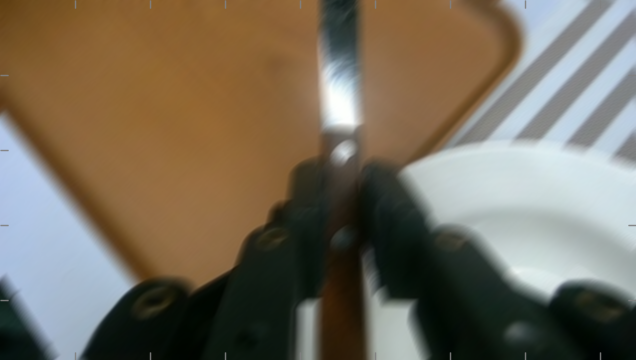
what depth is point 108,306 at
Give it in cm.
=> 17.6 cm
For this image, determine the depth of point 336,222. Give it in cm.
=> 9.4 cm
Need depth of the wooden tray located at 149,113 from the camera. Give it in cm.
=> 20.5 cm
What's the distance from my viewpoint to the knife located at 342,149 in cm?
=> 9.7 cm
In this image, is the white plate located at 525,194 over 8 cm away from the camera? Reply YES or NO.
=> YES
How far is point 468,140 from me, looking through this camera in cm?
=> 19.0 cm
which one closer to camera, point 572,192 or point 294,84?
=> Point 572,192
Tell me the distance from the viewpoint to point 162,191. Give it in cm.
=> 19.0 cm
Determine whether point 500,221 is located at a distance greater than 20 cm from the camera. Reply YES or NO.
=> NO
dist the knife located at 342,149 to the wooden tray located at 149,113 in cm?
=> 16.0 cm
